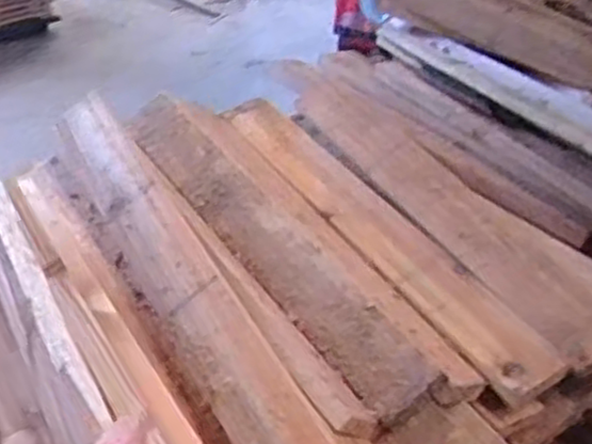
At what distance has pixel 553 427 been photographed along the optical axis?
2.215ft

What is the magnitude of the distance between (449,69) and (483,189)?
0.20 meters

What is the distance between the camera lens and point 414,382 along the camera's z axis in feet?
2.02

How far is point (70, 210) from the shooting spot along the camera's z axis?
81.1cm

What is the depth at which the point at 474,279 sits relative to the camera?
2.401 feet

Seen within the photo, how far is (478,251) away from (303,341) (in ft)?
0.70

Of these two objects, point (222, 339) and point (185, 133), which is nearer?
point (222, 339)

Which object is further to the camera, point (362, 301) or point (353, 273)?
point (353, 273)

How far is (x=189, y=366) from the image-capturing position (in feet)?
2.11

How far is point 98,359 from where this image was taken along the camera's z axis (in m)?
0.53

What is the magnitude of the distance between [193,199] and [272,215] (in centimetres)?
10.2

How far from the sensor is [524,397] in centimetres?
63.8

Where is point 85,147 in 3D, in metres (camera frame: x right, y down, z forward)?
(-0.220, -0.078, 0.824)

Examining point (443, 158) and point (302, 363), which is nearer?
point (302, 363)

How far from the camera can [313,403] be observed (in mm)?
593

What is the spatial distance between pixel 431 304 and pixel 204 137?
0.32 metres

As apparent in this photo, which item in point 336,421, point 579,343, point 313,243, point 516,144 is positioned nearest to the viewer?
point 336,421

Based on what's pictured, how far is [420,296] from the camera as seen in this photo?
2.358 ft

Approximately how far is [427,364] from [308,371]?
9.5cm

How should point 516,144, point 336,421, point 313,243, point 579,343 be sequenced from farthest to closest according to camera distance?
point 516,144 > point 313,243 > point 579,343 > point 336,421

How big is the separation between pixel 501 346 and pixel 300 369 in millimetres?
180

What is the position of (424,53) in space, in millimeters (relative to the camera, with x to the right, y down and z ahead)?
(165, -217, 998)

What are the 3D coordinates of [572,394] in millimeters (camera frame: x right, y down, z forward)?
(246, 153, 683)
